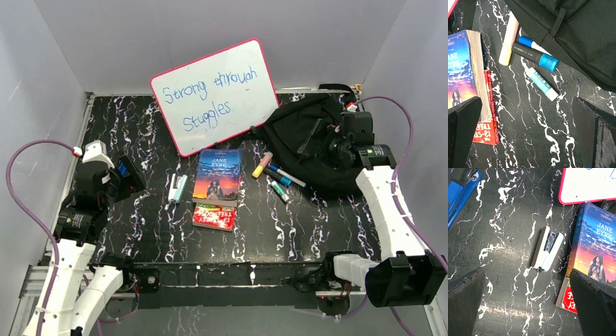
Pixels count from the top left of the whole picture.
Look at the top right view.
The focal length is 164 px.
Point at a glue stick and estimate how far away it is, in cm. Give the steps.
Location: (542, 83)
Opposite edges: (528, 69), (555, 98)
Size in pixels = √((555 − 528)² + (98 − 69)²) = 40 px
True size ≈ 8.2 cm
Depth = focal length × true size ÷ size in pixels = 164 × 8.2 ÷ 40 = 33.6 cm
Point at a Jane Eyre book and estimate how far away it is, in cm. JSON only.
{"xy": [454, 73], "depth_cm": 39.8}
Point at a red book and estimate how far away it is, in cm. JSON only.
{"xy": [485, 133], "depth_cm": 43.3}
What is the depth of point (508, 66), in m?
0.380
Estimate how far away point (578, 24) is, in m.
0.271
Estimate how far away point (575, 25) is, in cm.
27.2
